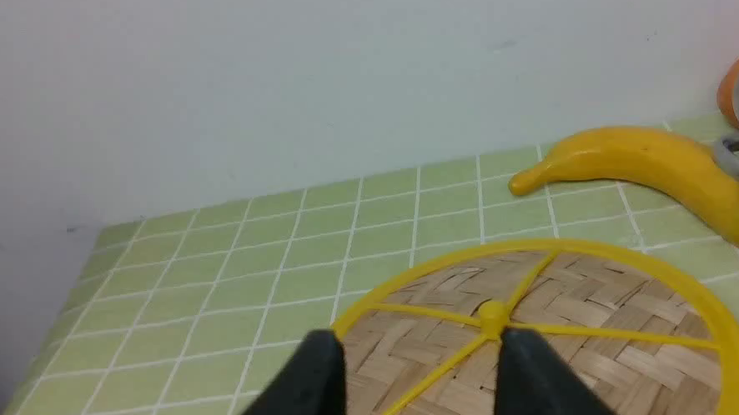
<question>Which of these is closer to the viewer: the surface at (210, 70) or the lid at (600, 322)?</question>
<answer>That's the lid at (600, 322).</answer>
